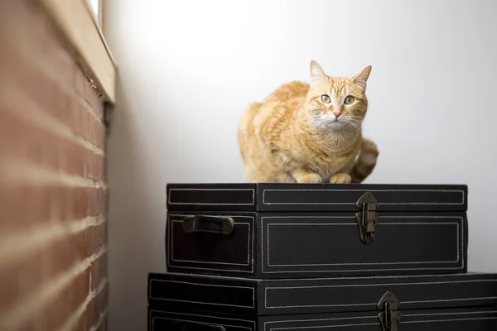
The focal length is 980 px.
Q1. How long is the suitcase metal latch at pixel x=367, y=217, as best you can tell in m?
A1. 0.09

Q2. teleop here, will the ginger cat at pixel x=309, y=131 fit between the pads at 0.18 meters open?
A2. no

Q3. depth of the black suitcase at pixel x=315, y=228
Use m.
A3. 1.64

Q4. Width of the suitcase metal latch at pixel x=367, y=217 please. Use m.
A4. 0.04

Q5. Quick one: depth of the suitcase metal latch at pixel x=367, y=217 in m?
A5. 1.67

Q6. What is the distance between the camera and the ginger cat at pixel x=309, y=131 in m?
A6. 1.71

